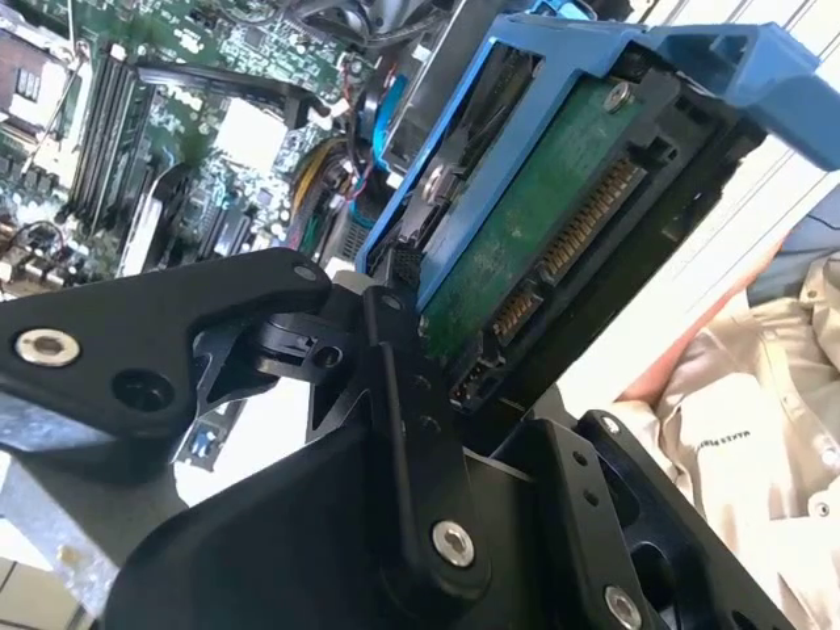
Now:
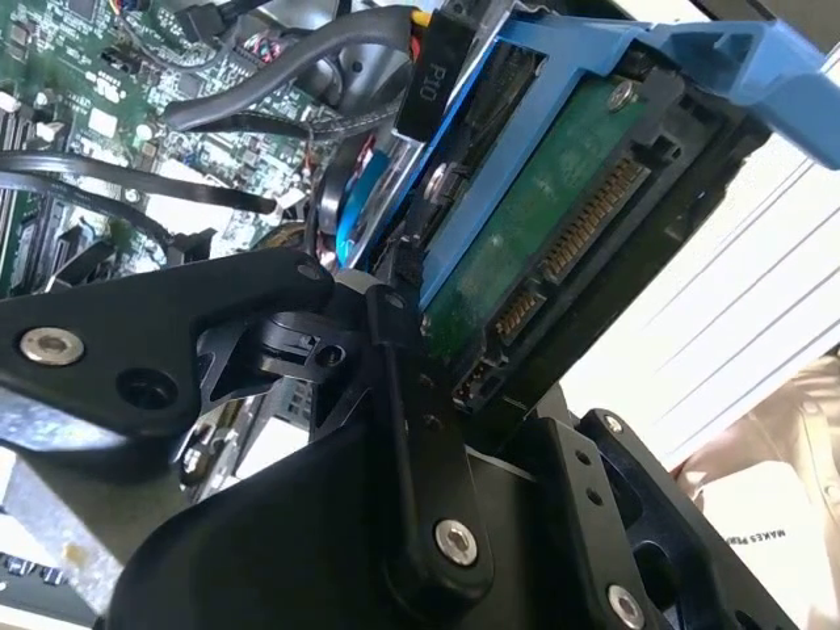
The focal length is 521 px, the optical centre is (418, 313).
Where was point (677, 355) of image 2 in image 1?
hidden
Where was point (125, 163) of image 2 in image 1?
[200, 103]
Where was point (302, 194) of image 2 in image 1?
[348, 105]
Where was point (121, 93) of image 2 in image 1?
[200, 46]
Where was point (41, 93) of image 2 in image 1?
[141, 46]
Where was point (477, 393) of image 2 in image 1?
moved
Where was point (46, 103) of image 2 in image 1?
[144, 54]
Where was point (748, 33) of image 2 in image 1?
on the gripper
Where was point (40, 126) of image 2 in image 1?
[140, 70]
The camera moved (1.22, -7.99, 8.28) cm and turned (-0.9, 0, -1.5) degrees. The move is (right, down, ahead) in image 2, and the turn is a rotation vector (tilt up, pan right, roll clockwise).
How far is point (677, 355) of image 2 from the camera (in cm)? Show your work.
Match in image 1: hidden, so can't triangulate
Estimated depth ≈ 39.5 cm
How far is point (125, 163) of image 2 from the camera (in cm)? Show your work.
Match in image 1: (200, 103)
Lens distortion: small
With the camera's turn undone = (200, 103) rotated by (0.9, 0, 1.5) degrees = (204, 88)
Disparity in x = 204 - 125 = 79 px
Pixels from centre = 204 - 418 = -214 px
Depth = (focal length · move right - pixels from centre · move ahead) / disparity = (521 · 1.22 - (-214) · 8.28) / 79 = (635.62 - (-1771.92)) / 79 = 2407.54 / 79 = 30.5 cm
